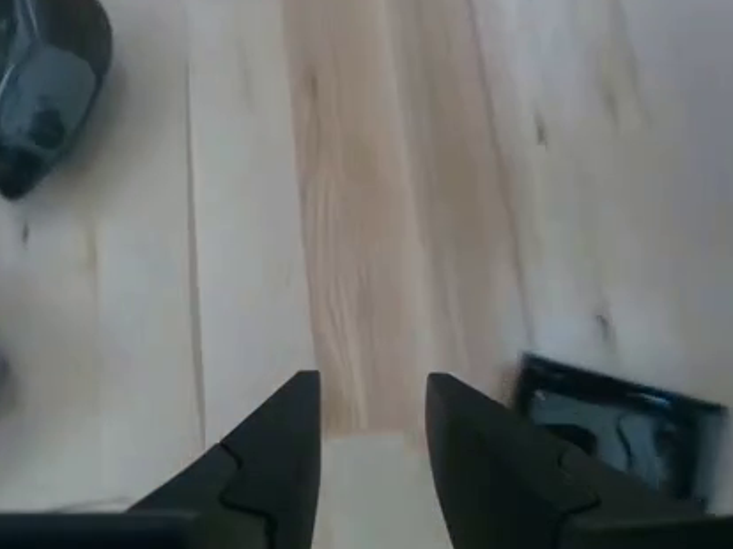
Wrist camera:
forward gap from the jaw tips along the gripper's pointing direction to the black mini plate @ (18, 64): 17.8 cm
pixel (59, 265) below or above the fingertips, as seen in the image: Above
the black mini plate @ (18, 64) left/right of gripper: Left
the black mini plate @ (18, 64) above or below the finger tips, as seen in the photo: Above
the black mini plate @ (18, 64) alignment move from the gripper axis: Left 14.4 cm, up 6.5 cm
